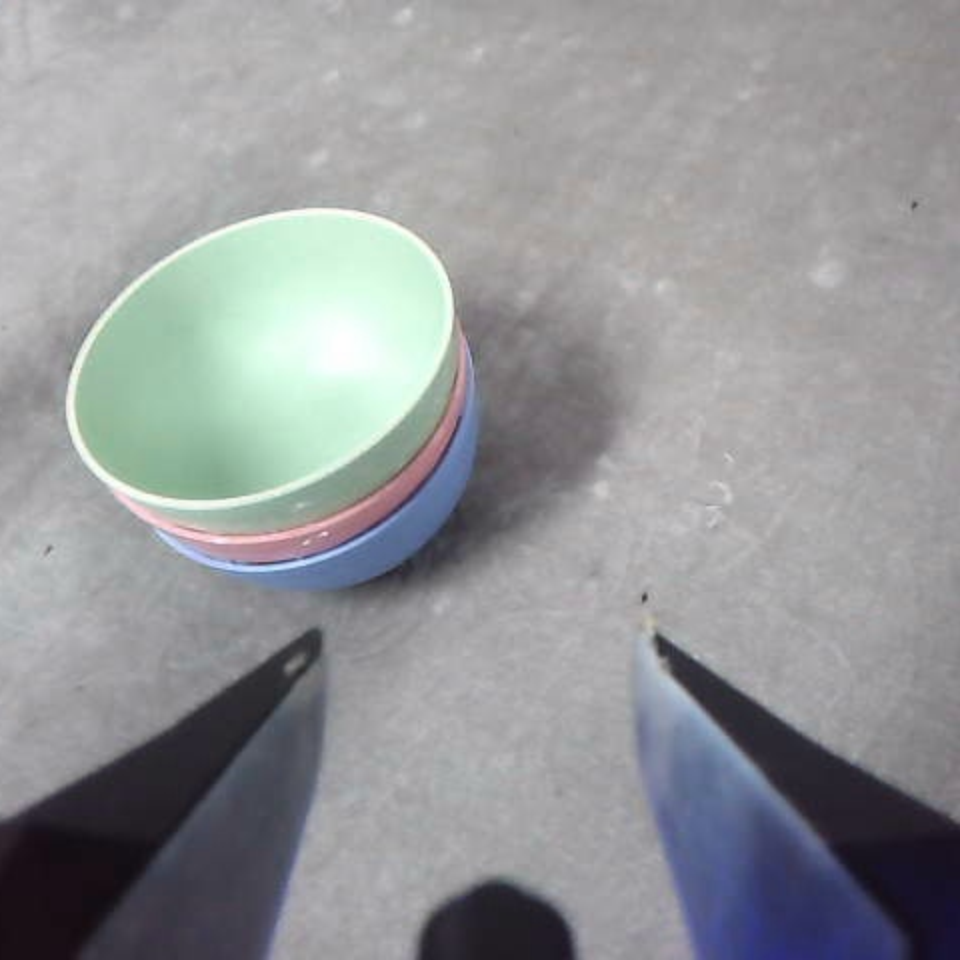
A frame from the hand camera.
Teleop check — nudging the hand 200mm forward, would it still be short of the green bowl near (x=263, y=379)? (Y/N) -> Y
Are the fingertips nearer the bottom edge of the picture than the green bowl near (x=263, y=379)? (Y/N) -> Y
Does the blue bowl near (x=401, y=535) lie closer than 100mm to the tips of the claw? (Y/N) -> N
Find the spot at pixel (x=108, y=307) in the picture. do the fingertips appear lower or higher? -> lower
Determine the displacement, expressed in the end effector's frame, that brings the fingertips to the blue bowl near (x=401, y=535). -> left 31mm / down 73mm / forward 199mm
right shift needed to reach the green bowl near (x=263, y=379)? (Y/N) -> N
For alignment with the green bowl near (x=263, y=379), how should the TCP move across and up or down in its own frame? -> left 102mm / down 37mm
